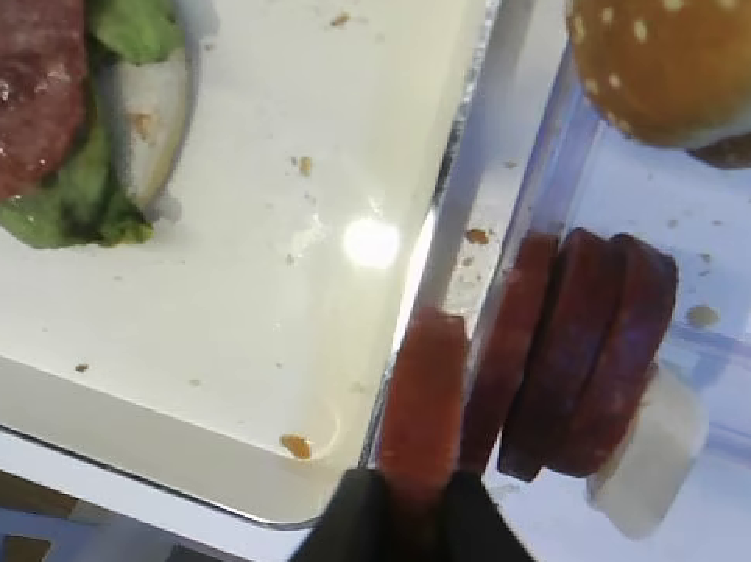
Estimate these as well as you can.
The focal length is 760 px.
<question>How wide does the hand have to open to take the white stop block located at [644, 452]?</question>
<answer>It measures about 0.6 inches.</answer>
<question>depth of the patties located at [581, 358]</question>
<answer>It's 6.3 inches away.</answer>
